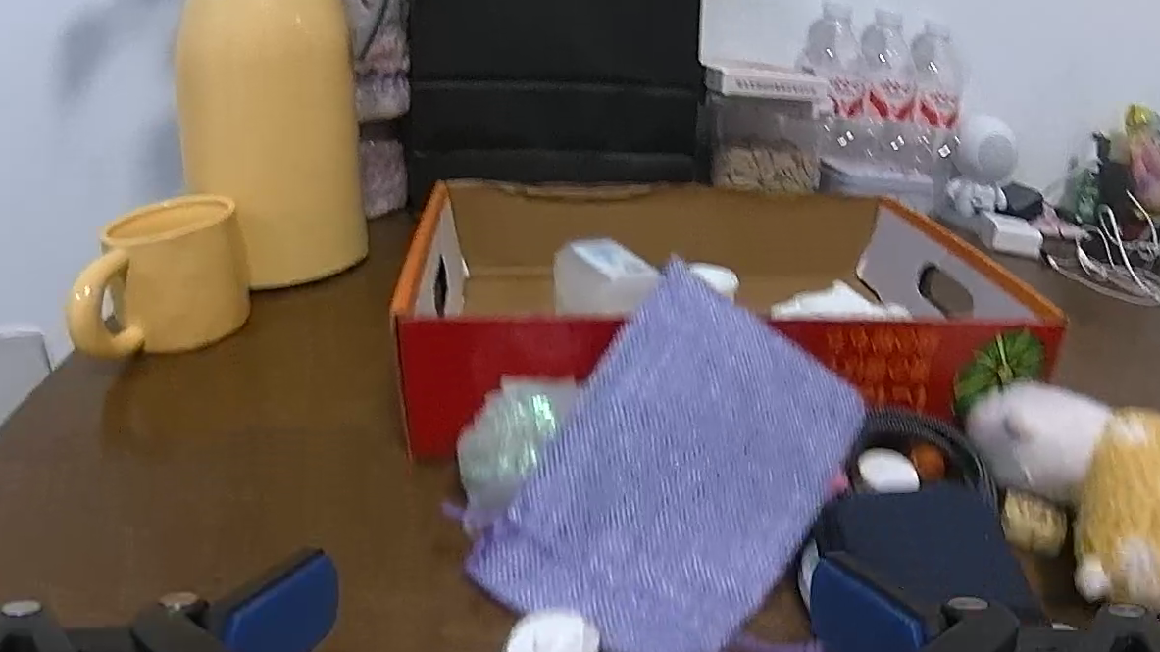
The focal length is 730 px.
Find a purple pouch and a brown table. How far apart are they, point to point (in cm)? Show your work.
Purple pouch: pixel (674, 473), depth ≈ 25.5 cm
Brown table: pixel (203, 463), depth ≈ 31.3 cm
Gap across the image ≈ 21.1 cm
Depth gap = 31.3 − 25.5 = 5.8 cm
Distance = √(gap across the image² + depth gap²) = √(21.1² + 5.8²) = 21.9 cm
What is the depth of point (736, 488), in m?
0.26
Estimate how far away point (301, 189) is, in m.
0.47
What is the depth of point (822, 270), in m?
0.53
